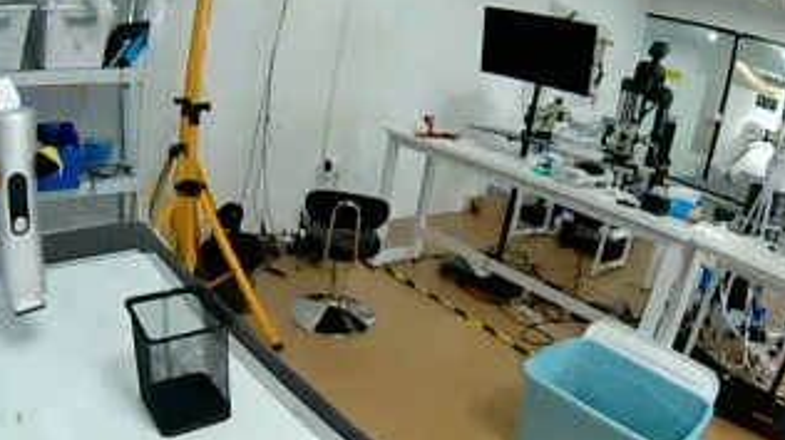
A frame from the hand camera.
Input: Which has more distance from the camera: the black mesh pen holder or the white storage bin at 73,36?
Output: I think the white storage bin.
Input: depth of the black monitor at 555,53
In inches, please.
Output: Roughly 92.0 inches from the viewpoint.
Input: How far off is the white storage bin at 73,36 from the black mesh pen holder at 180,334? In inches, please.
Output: I'd say 67.9 inches.
